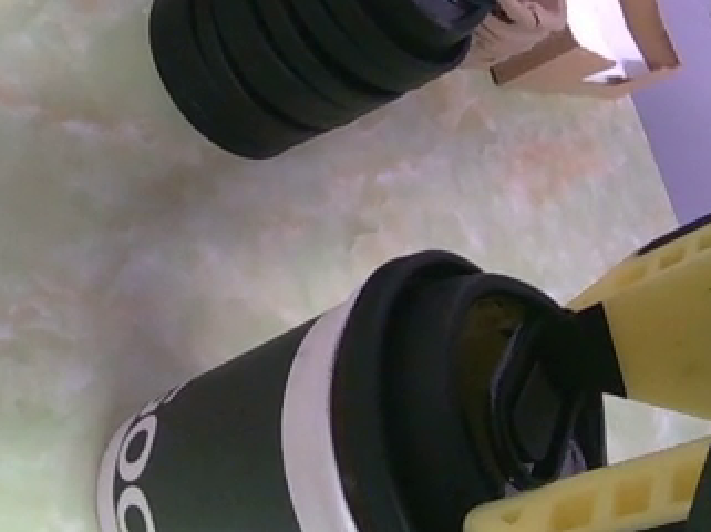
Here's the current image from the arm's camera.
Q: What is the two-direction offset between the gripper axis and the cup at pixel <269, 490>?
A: Just 0.0 inches left and 3.7 inches down.
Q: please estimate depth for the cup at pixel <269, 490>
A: It's roughly 8.0 inches from the lens.
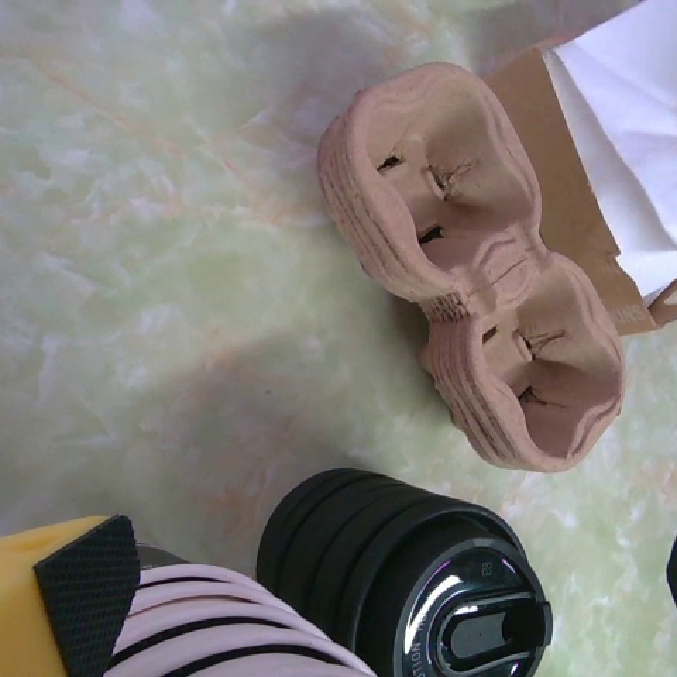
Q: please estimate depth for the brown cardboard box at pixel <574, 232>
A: It's roughly 14.8 inches from the lens.
